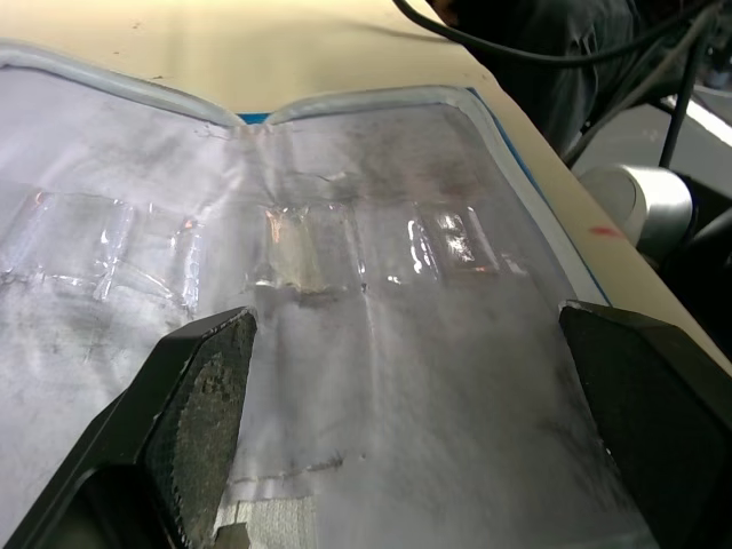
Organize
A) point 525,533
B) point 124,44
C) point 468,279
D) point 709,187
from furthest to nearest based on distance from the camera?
point 709,187 → point 124,44 → point 468,279 → point 525,533

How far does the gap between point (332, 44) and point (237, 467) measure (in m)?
0.191

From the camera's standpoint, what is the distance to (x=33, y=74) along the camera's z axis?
6.10 inches

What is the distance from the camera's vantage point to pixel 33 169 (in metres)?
0.122

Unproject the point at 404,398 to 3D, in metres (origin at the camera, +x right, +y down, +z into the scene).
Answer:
(0.008, 0.025, 0.091)

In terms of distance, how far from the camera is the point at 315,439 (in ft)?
0.280

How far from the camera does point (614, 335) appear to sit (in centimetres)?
7.7

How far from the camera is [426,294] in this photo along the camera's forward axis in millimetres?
108

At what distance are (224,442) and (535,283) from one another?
0.258 ft

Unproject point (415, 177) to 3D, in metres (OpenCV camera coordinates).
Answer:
(0.015, -0.029, 0.136)

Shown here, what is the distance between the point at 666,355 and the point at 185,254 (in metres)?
0.103

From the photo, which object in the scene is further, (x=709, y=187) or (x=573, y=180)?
(x=709, y=187)

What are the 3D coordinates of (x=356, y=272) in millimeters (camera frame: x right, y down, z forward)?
(-2, 0, 112)

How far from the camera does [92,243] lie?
0.108m

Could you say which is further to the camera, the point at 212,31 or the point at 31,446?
the point at 212,31

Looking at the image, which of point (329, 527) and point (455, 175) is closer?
point (329, 527)

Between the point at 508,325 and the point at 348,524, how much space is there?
5.4cm

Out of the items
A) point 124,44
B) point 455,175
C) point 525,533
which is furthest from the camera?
point 124,44

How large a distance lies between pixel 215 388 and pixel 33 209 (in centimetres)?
7.5

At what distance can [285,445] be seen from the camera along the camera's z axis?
8.5 cm

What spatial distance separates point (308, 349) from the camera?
0.321ft

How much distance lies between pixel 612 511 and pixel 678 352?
0.104 ft

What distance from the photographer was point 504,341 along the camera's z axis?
101 millimetres
